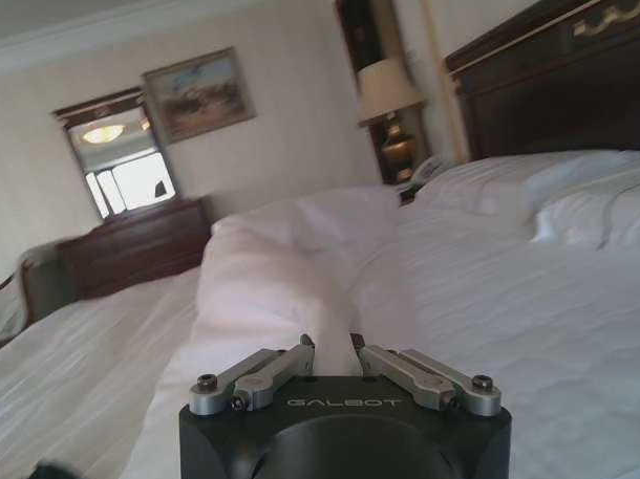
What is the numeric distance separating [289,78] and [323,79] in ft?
0.992

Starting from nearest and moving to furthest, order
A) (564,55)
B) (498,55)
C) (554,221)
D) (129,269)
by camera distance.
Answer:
(554,221) < (564,55) < (498,55) < (129,269)

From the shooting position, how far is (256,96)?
11.569 ft

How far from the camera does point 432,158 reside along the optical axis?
7.498 feet

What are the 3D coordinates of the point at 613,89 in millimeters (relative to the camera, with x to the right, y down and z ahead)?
(878, -450, 1251)

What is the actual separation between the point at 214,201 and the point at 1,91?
1.845 m

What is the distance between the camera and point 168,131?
3438 millimetres

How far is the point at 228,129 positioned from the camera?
352.7 centimetres

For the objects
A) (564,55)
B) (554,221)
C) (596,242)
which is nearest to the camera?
(596,242)

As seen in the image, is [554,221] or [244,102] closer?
[554,221]

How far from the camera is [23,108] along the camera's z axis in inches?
126.90

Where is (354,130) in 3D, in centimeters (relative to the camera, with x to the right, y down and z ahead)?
(30.4, -97.9, 371.7)

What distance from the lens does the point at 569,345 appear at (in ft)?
1.894

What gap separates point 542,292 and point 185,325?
31.91 inches

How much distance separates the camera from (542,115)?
1.553m

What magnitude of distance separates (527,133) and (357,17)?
2252 millimetres

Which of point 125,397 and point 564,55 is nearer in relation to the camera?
point 125,397

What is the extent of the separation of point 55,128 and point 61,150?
178mm

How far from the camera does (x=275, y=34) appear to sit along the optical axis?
11.411 ft

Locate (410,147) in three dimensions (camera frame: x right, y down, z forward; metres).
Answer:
(0.537, -0.547, 2.462)

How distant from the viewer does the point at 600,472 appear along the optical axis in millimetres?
385

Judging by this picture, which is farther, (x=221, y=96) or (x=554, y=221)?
(x=221, y=96)

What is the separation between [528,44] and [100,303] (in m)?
1.881
